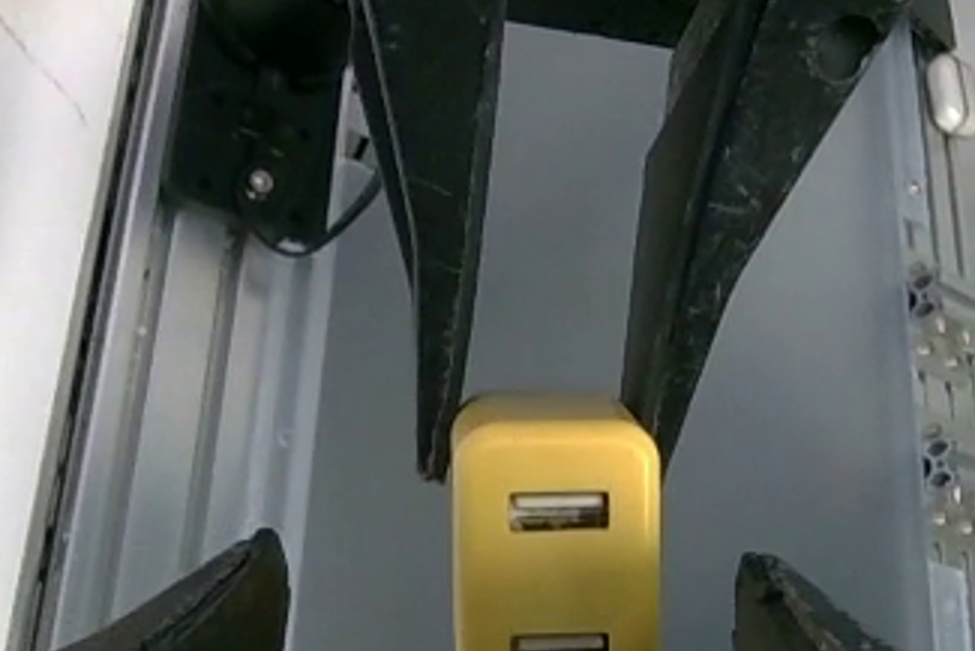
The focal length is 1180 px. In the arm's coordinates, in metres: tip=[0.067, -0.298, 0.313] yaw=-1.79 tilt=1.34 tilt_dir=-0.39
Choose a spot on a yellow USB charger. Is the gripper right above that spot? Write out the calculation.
Yellow USB charger: at (556, 472)
Spot straight below the gripper: (510, 573)
Error right in the image ≈ -0.001 m
Error up in the image ≈ 0.010 m
Image right, in the arm's axes = (cos(yaw), sin(yaw)) = (cos(-1.79), sin(-1.79)) = (-0.217, -0.976)
Image up, in the arm's axes = (-sin(yaw), cos(yaw)) = (0.976, -0.217)
Move = error right × image right + error up × image up = -0.001 × (-0.217, -0.976) + 0.010 × (0.976, -0.217) = (0.010, -0.001) m
Target = tip + move = (0.067, -0.298) + (0.010, -0.001) = (0.077, -0.299) m
Distance to move = √(0.010² + (-0.001)²) = 0.010 m
Lined up (within 0.02 m)? 0.010 < 0.02, so yes
